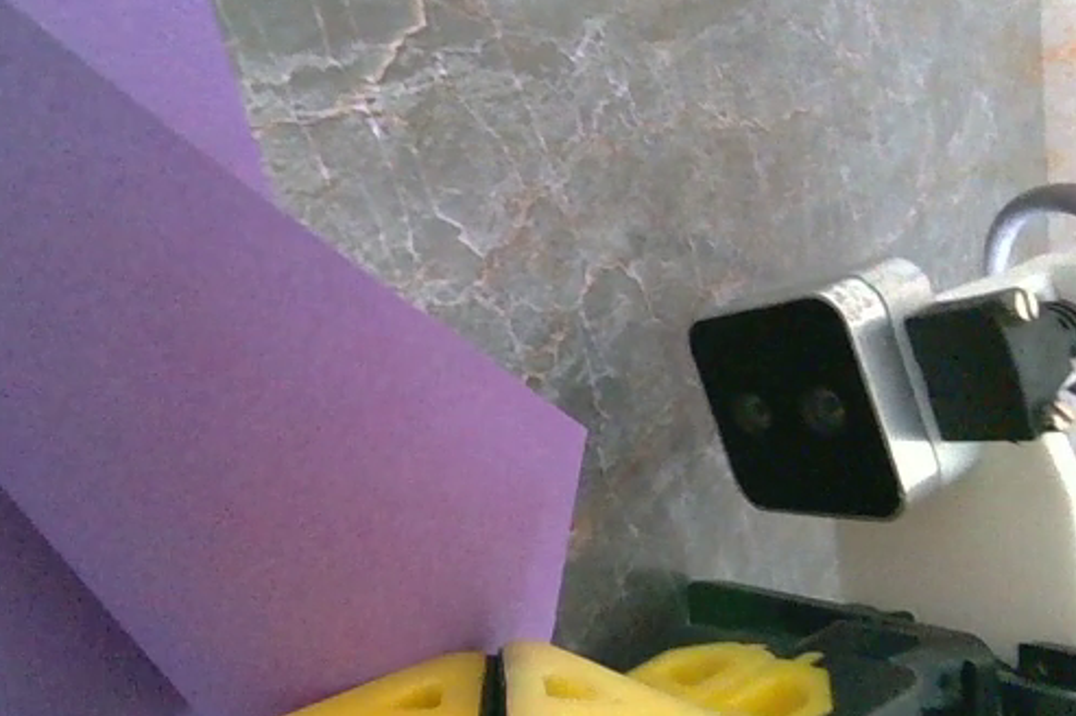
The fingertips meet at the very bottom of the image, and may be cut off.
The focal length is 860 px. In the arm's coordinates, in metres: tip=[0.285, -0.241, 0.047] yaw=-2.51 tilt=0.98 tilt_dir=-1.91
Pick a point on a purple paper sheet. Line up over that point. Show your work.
Purple paper sheet: at (308, 496)
Spot straight below the gripper: (302, 639)
Offset right in the picture ≈ -0.022 m
Offset up in the picture ≈ 0.024 m
Picture right, in the arm's axes = (cos(yaw), sin(yaw)) = (cos(-2.51), sin(-2.51)) = (-0.807, -0.590)
Picture up, in the arm's axes = (-sin(yaw), cos(yaw)) = (0.590, -0.807)
Move = offset right × picture right + offset up × picture up = -0.022 × (-0.807, -0.590) + 0.024 × (0.590, -0.807) = (0.032, -0.006) m
Target = tip + move = (0.285, -0.241) + (0.032, -0.006) = (0.317, -0.247) m
Distance to move = √(0.032² + (-0.006)²) = 0.033 m
Lined up before the move (within 0.02 m)? 0.033 ≥ 0.02, so no
